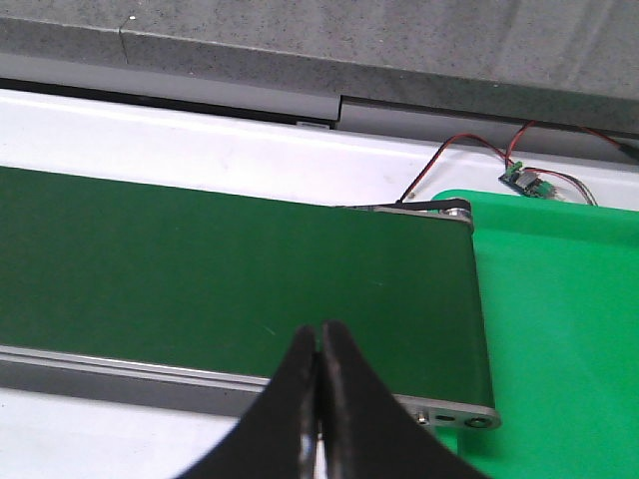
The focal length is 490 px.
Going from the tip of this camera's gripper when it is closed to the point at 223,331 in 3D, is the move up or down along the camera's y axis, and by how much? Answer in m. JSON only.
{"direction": "down", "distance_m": 0.034}

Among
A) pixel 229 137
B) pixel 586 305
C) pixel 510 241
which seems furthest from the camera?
pixel 229 137

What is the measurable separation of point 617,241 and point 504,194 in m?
0.110

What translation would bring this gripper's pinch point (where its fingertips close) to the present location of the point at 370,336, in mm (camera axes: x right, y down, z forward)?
(32, 39, 202)

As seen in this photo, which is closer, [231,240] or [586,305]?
[231,240]

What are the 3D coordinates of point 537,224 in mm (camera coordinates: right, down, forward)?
(208, -4, 465)

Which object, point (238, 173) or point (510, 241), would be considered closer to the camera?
point (510, 241)

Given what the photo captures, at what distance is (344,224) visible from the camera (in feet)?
1.244

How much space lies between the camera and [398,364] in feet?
1.009

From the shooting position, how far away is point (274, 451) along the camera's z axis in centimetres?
6.5

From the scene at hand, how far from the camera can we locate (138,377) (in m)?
0.300

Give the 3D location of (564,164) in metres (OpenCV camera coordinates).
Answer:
(0.275, -0.071, 0.549)

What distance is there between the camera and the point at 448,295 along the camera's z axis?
0.343m

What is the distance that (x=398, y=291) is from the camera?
0.342 m

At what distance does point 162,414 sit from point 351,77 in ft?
1.148

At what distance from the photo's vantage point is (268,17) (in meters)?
0.529

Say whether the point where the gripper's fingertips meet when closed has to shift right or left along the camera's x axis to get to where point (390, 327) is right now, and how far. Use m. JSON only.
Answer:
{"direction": "right", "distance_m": 0.046}

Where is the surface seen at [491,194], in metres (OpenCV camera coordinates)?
(0.166, -0.032, 0.466)

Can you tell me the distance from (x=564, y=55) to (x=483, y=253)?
0.242 metres

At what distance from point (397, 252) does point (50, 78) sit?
1.435 ft

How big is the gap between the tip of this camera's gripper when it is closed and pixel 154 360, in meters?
0.214

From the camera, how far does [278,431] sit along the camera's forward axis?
2.78 inches

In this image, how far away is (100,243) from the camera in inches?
13.77

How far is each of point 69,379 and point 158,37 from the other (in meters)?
0.331

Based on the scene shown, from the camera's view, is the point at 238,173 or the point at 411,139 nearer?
the point at 238,173

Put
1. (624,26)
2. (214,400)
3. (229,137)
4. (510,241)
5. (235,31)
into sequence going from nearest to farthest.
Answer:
1. (214,400)
2. (510,241)
3. (235,31)
4. (229,137)
5. (624,26)
